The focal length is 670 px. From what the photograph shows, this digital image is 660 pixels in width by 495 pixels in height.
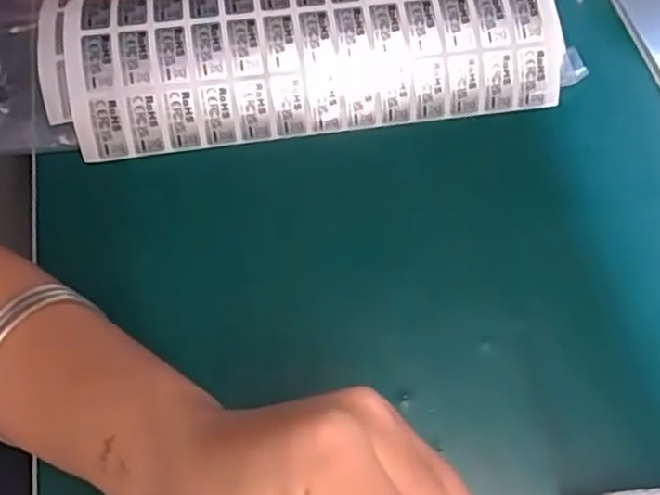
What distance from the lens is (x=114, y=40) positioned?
0.35 m

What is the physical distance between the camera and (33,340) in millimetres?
256

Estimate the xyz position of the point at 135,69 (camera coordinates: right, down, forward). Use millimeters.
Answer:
(-101, -92, 345)

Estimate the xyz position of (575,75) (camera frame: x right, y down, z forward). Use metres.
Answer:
(0.136, -0.096, 0.373)

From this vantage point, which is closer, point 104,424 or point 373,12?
point 104,424

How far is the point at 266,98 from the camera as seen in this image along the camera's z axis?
13.90 inches

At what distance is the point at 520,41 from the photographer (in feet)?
1.19

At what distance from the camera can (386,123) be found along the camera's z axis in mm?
368

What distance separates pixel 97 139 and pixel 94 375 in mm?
156

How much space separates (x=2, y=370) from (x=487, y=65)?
276 millimetres

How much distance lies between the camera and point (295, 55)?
1.159 feet

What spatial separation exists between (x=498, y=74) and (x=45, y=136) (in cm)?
24.4

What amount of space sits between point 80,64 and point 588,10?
0.969 feet

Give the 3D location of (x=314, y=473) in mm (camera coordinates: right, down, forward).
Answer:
(-4, 58, 174)

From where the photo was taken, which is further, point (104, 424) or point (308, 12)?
point (308, 12)

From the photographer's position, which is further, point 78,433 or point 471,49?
point 471,49

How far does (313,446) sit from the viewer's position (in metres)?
0.18

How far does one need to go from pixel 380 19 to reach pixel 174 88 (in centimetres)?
11.6

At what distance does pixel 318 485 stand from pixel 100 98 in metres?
0.25

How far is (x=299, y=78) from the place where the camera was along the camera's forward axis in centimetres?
35.3

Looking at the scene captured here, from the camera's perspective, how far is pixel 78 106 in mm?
343
